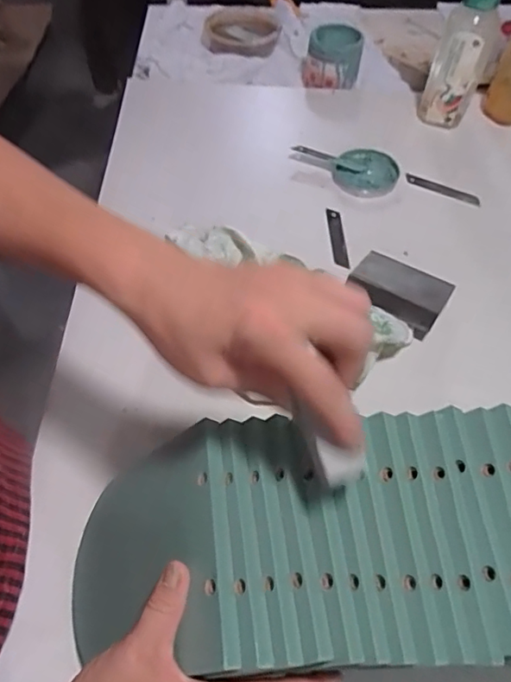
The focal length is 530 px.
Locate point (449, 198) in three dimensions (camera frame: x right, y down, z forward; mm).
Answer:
(241, -175, 702)

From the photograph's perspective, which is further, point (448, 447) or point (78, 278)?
point (448, 447)

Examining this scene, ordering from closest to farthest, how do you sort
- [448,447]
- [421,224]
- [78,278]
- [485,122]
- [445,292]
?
[78,278], [448,447], [445,292], [421,224], [485,122]

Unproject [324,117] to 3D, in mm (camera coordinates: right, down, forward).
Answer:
(97, -317, 804)

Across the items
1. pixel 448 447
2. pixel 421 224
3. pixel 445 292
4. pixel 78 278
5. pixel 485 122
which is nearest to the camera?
pixel 78 278

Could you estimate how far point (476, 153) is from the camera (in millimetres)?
747

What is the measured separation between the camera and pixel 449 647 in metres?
0.277

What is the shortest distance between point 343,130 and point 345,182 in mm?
120

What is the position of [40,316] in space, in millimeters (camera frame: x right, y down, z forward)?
(-634, -67, 1544)

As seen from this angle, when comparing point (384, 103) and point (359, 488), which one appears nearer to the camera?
point (359, 488)

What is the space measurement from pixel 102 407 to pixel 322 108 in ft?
1.875

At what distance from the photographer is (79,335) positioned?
0.538 meters

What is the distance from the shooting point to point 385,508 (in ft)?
1.041

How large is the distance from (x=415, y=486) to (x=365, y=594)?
7.3cm

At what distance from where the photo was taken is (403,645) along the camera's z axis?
0.276m

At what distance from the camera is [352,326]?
0.279 metres

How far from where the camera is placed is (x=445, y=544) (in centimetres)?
30.8

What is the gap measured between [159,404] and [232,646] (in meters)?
0.276

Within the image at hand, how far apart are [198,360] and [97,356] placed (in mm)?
292

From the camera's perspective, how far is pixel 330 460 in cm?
28.1

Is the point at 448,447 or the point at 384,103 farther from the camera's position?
the point at 384,103

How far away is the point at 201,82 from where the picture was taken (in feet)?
2.906
